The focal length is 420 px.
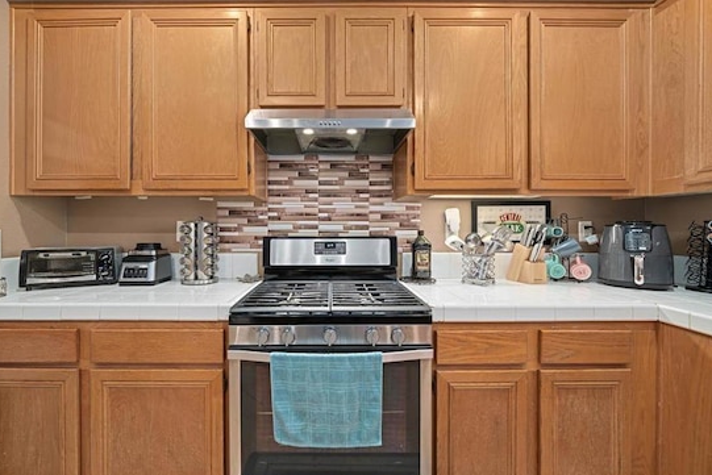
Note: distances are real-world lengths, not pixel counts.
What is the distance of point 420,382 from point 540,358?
0.46 metres

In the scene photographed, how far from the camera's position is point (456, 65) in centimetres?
195

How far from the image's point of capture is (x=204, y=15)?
1885mm

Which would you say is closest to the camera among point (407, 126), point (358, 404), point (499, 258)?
point (358, 404)

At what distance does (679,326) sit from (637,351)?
0.17 m

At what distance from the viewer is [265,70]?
190 cm

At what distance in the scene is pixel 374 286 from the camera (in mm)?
2009

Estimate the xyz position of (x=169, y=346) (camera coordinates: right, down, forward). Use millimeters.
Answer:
(-699, 407, 1530)

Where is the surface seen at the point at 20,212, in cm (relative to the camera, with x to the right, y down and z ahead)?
(-163, -12, 195)

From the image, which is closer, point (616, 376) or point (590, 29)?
point (616, 376)

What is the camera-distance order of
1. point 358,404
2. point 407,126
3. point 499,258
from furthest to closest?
point 499,258 > point 407,126 > point 358,404

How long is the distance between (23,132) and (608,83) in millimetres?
2708

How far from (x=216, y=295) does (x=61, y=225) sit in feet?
3.75

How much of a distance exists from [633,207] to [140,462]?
104 inches

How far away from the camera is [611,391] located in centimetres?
163

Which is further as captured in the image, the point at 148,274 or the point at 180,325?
the point at 148,274

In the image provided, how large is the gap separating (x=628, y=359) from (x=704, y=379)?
0.72ft

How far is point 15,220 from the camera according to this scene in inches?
75.4

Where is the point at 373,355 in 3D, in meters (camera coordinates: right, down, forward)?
(0.06, 0.42, 1.49)

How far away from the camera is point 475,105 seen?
6.43 feet

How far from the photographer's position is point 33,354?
59.3 inches

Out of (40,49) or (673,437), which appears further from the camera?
(40,49)

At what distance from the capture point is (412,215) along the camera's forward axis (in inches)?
91.5
